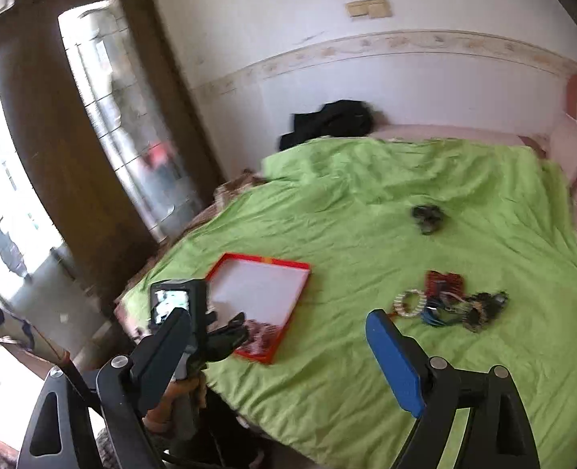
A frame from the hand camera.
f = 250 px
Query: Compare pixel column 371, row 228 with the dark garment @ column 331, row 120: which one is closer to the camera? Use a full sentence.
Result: The nearer to the camera, of pixel column 371, row 228 and the dark garment @ column 331, row 120, is pixel column 371, row 228.
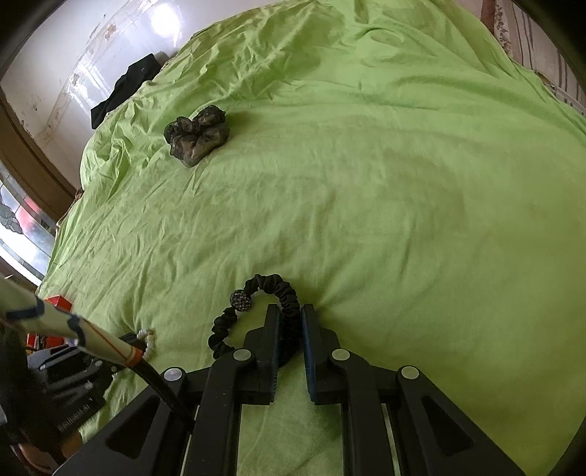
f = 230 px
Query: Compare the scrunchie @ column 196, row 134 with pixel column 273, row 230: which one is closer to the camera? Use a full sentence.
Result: The nearer to the camera, of the scrunchie @ column 196, row 134 and pixel column 273, row 230, is pixel column 273, row 230.
